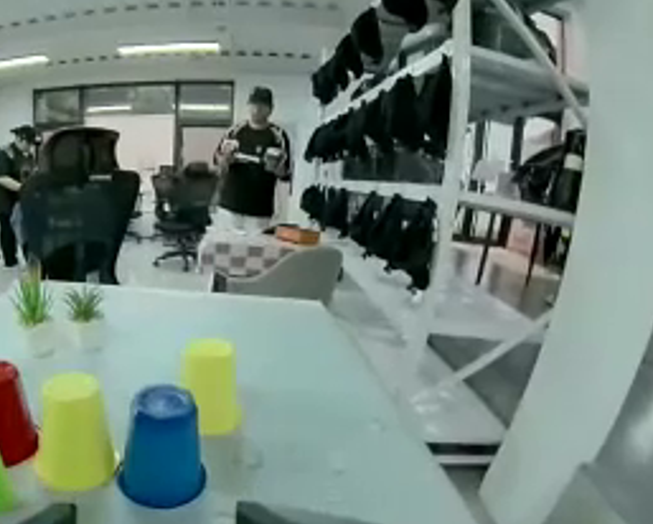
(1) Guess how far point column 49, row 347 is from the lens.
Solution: About 15.3 inches.
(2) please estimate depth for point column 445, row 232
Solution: About 47.1 inches.
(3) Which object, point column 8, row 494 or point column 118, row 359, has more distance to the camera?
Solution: Point column 118, row 359.
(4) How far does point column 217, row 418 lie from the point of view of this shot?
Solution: About 13.1 inches.
